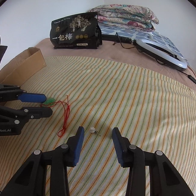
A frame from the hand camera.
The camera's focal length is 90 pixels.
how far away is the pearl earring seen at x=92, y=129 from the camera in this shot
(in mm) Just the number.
127
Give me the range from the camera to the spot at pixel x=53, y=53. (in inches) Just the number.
13.3
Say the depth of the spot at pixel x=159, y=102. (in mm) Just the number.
150
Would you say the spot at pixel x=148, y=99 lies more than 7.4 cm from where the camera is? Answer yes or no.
Yes
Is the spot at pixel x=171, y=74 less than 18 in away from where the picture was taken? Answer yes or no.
Yes
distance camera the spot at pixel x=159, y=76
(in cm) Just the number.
20.0
